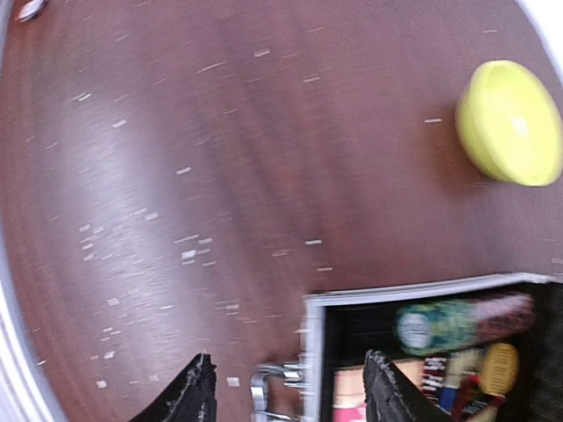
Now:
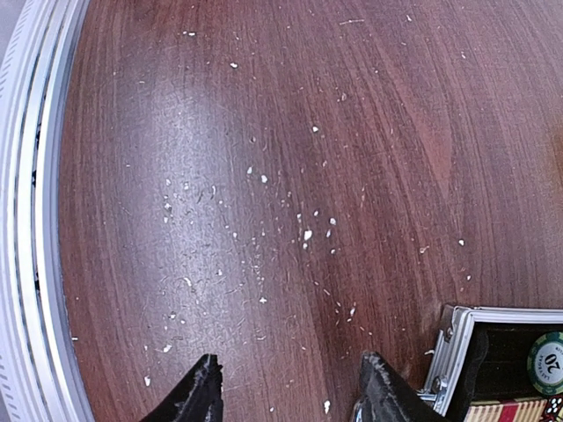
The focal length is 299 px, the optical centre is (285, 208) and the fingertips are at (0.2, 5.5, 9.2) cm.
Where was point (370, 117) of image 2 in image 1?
[226, 153]
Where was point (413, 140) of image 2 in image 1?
[263, 165]
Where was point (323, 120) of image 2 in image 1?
[189, 163]
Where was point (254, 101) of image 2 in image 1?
[138, 155]
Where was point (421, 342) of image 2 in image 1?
[295, 323]
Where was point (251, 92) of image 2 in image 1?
[135, 147]
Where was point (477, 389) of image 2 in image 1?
[344, 356]
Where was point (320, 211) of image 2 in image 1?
[197, 234]
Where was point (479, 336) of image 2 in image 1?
[331, 316]
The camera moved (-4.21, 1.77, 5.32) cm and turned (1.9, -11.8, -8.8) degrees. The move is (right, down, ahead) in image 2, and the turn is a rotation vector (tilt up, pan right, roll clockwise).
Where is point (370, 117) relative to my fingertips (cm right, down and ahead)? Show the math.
Match in image 1: (226, 153)
Lens distortion: too large to triangulate
Depth by eye ~ 16.8 cm
Right of the camera ~ 5.1 cm
Down from the camera ~ -5.5 cm
Offset = (right, down, depth) - fingertips = (5.1, -5.5, 16.8) - (0.2, 5.5, 9.2) = (4.9, -11.0, 7.6) cm
If I closed now, would that point be between the fingertips? no
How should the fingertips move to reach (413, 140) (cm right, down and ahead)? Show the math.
Match in image 1: (263, 165)
Lens distortion: too large to triangulate
Depth by eye ~ 16.4 cm
Right of the camera ~ 7.6 cm
Down from the camera ~ -4.1 cm
Offset = (right, down, depth) - fingertips = (7.6, -4.1, 16.4) - (0.2, 5.5, 9.2) = (7.4, -9.6, 7.2) cm
If I closed now, would that point be between the fingertips? no
